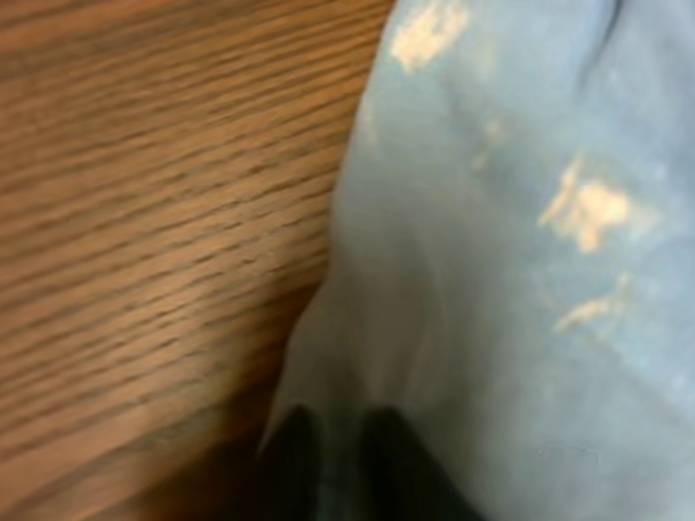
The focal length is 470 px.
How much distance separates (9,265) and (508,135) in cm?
11.2

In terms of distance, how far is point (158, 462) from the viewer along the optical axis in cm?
9.7

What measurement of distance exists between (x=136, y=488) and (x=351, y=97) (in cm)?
9.7

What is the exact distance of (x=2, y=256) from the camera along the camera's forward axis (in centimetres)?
9.7

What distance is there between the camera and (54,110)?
10.1 cm

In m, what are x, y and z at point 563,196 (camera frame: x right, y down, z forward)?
(0.048, -0.014, 0.104)

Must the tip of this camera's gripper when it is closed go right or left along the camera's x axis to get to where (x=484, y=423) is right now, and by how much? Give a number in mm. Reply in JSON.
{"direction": "right", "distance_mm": 31}

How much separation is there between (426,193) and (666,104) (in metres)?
0.063

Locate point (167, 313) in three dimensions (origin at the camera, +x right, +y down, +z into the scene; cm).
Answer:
(-3.9, 1.1, 10.0)

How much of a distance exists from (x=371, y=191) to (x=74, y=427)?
0.262 ft

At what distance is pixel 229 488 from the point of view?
0.098 meters

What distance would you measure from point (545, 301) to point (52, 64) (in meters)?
0.120

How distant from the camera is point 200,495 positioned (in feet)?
0.320

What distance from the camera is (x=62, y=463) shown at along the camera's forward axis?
95mm

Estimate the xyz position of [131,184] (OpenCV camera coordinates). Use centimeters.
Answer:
(-4.7, -1.7, 10.1)

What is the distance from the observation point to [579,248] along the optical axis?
105mm

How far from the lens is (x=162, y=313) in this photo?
0.100 m

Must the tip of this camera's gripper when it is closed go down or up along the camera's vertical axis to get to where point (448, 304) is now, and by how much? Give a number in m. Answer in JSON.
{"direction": "up", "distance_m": 0.025}

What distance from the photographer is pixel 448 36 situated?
10.6 cm

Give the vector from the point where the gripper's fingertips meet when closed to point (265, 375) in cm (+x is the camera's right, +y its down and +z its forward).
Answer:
(-1.7, -1.0, 0.6)

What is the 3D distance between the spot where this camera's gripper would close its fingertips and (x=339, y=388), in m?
0.009

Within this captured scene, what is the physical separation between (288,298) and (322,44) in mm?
60
